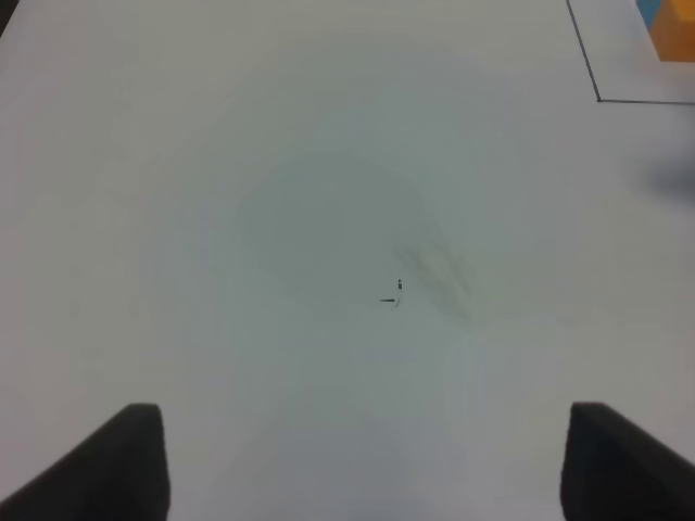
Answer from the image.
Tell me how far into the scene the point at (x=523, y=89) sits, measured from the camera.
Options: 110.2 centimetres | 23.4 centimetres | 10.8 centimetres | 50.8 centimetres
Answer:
50.8 centimetres
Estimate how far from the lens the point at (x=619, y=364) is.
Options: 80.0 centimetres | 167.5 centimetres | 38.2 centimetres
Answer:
38.2 centimetres
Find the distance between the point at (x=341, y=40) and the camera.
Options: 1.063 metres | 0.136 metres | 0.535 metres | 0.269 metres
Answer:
0.535 metres
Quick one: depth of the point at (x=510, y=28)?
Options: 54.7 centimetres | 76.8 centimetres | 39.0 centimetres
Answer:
54.7 centimetres
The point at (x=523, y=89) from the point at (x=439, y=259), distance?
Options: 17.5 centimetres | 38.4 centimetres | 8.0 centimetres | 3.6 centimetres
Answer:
17.5 centimetres
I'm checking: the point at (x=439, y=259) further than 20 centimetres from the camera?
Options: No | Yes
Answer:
Yes
